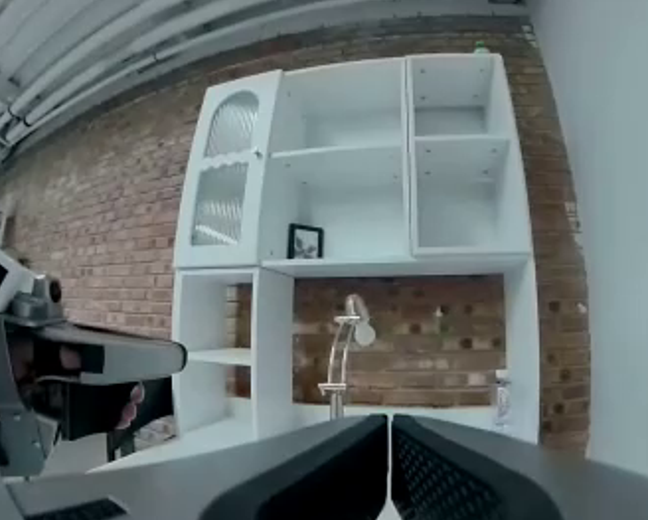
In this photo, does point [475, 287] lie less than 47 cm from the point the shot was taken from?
No

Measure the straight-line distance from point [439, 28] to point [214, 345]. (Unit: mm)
1647 mm

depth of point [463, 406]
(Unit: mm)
834 mm

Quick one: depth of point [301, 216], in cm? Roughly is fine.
107 cm

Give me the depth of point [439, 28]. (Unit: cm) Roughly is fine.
114 cm

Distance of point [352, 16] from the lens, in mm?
1300 mm

